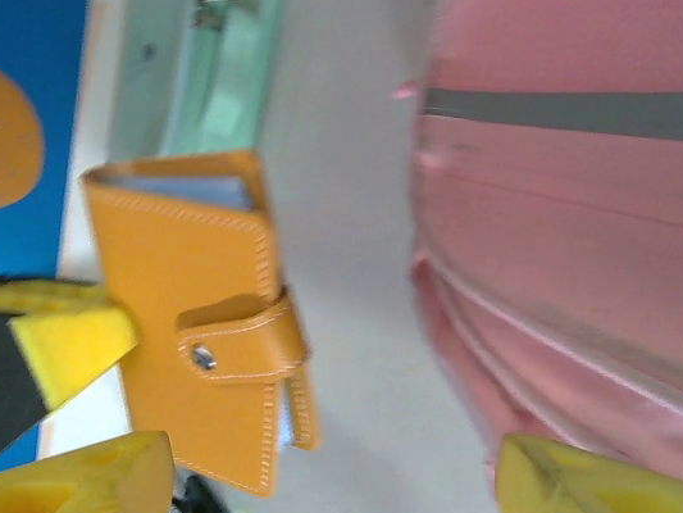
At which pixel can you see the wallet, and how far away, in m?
(196, 340), 0.162 m

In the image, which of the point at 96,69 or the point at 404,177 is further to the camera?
the point at 96,69

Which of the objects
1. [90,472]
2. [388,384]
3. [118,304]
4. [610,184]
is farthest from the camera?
[388,384]

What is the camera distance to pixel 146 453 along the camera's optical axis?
0.263ft

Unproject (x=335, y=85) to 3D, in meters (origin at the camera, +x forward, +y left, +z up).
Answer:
(0.412, 0.005, 0.138)

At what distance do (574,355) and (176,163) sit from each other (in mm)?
127

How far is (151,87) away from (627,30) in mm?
462

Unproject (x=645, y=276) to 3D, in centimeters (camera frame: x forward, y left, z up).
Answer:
(10.9, -6.5, -0.4)

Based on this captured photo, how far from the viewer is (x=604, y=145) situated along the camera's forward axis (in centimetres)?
12.4

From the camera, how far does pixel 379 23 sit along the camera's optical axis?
1.228 ft

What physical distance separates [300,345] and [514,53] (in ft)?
0.353

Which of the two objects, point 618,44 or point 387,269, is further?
point 387,269

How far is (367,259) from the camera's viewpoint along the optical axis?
0.363m

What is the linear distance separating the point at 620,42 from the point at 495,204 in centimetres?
4.9

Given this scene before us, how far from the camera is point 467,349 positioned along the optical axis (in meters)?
0.213

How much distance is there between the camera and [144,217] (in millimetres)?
160

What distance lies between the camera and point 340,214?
0.391 m

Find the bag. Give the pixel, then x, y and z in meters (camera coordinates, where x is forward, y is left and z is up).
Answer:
(587,212), at (0.124, -0.060, 0.011)

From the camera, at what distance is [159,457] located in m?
0.085
